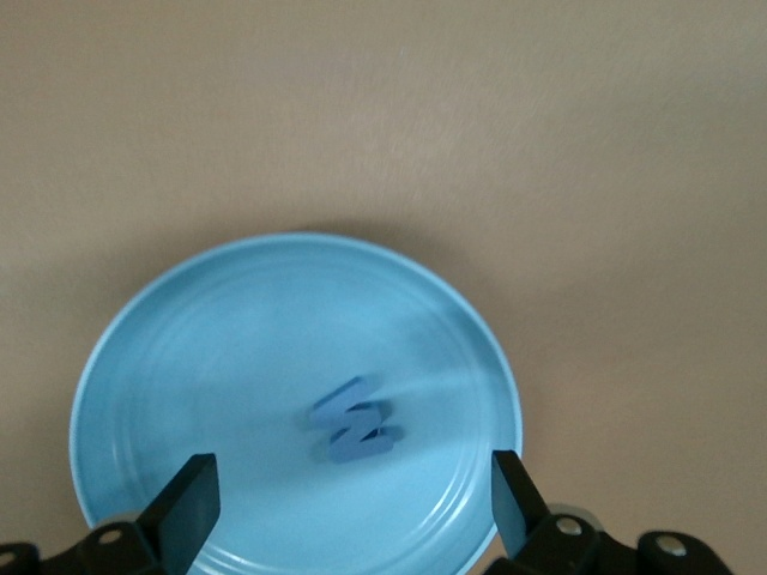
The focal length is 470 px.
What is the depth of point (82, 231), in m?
0.203
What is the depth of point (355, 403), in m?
0.217
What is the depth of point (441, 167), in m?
0.212
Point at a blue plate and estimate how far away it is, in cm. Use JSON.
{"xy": [217, 362], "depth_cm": 21.0}
